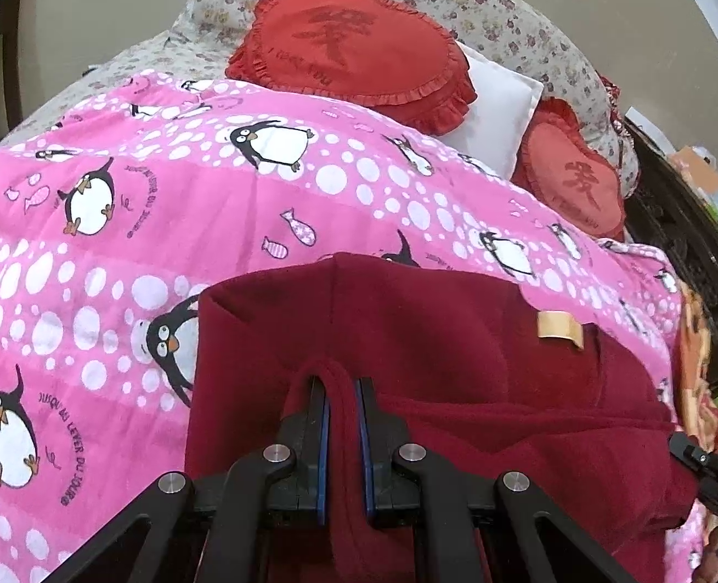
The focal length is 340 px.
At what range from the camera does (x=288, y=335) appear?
5.12 inches

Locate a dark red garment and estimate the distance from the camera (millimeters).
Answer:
(454,345), 156 millimeters

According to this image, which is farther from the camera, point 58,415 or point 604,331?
point 604,331

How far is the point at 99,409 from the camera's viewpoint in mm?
111

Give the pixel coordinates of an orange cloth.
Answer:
(694, 345)

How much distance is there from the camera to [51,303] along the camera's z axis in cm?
11.6

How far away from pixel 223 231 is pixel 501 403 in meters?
0.164

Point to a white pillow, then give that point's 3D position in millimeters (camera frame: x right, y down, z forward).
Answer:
[497,103], at (279, -376, 559)

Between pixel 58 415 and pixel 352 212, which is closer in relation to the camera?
pixel 58 415

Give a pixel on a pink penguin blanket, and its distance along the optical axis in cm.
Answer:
(97,258), 13.2 cm

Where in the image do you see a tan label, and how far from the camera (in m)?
(558,328), 0.192 m

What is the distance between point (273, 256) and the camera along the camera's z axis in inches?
6.37

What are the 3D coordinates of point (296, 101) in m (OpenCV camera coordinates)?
(-0.048, -0.155, 0.240)

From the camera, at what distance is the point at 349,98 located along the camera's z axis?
0.451m

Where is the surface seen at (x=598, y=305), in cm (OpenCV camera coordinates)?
(21.7, 0.9, 24.9)

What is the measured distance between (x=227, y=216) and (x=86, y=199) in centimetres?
8.7

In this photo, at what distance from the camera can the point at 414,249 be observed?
0.654 feet

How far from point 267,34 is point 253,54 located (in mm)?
45

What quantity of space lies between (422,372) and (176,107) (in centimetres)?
34.1

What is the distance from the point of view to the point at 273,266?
0.526 feet

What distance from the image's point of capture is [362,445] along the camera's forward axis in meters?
0.083

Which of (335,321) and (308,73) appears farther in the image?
(308,73)
